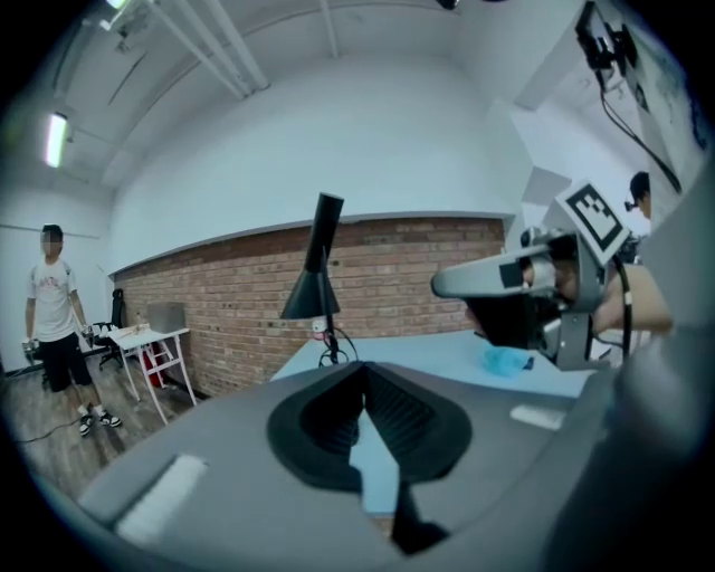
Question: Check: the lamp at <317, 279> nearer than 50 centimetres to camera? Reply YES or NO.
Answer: YES

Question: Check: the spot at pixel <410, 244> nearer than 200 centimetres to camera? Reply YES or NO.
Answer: YES

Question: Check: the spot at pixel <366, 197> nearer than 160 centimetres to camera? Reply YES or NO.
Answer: YES

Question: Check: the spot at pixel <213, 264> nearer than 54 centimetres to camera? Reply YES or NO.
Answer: NO

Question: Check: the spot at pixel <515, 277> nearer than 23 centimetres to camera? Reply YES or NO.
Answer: YES

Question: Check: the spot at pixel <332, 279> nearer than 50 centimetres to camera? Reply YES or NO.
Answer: NO

